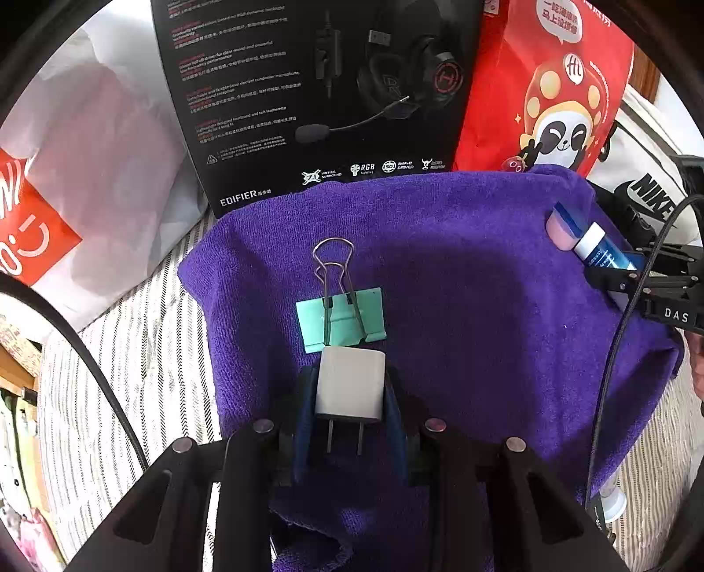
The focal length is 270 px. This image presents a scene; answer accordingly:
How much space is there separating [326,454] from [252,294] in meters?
0.083

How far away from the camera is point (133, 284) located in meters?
0.153

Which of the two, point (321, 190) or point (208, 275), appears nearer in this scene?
point (208, 275)

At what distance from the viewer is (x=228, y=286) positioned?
118 millimetres

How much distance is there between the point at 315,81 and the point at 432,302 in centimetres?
15.2

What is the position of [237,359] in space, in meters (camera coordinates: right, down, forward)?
(-0.044, 0.022, 0.101)

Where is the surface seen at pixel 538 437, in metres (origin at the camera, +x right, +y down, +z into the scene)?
(0.104, 0.072, 0.106)

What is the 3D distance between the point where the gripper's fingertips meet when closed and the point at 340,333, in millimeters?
22

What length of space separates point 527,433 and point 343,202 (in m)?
0.168

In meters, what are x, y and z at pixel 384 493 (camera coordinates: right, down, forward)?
(0.017, 0.084, 0.099)

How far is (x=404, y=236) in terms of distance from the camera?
167 millimetres

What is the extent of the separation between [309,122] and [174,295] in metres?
0.146

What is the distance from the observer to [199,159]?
140mm

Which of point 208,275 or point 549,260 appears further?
point 549,260

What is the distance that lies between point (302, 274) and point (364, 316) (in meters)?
0.046

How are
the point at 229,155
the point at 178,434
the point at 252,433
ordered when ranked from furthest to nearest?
the point at 229,155
the point at 178,434
the point at 252,433

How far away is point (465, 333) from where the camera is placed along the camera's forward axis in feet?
0.453

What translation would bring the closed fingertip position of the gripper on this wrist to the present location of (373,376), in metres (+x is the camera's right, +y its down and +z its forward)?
(0.010, -0.007, -0.027)

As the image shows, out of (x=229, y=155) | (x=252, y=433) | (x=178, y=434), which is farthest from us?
(x=229, y=155)

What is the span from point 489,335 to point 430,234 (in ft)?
0.251

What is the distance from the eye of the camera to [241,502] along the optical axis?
46mm

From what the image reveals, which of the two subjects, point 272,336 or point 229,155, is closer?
point 272,336

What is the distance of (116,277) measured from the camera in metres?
0.133

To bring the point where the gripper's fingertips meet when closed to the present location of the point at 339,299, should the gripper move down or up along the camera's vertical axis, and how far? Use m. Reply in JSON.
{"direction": "up", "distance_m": 0.037}

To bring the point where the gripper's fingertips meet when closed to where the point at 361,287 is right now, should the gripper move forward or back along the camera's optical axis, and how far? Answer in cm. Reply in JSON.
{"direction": "forward", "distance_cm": 2.1}

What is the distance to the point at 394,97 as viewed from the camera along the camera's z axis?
5.60 inches

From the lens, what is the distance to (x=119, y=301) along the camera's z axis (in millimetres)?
155
